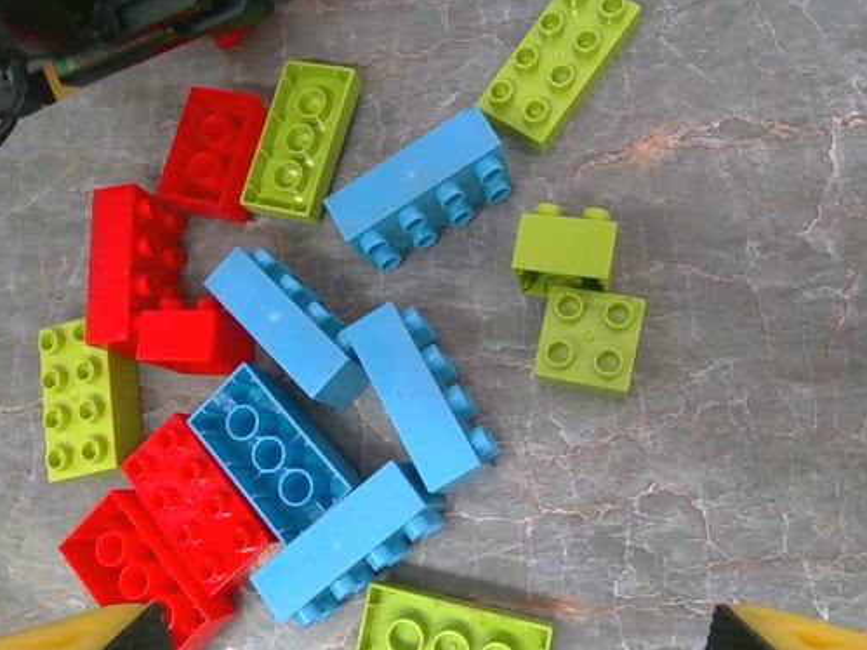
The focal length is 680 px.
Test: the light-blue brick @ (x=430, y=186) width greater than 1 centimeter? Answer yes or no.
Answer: Yes.
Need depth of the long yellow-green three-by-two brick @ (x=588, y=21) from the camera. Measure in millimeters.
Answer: Approx. 254 millimeters.
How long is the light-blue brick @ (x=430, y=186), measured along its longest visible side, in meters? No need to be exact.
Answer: Approx. 0.06 meters.
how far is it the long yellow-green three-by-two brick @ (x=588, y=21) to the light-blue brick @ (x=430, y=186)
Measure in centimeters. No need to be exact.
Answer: Approx. 9 centimeters.
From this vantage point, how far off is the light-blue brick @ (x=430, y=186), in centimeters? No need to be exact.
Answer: Approx. 23 centimeters.
